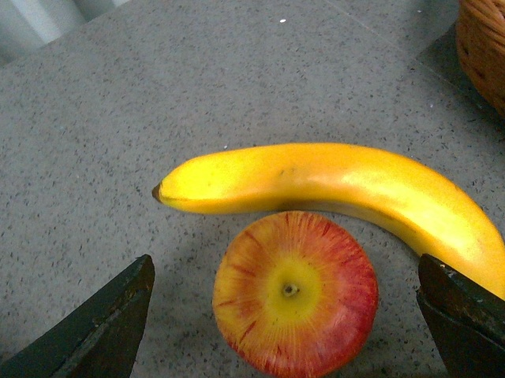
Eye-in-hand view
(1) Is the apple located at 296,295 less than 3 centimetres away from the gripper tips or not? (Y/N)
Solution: Y.
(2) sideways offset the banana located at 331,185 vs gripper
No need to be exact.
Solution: 3 centimetres right.
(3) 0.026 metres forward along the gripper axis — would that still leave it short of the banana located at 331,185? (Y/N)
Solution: Y.
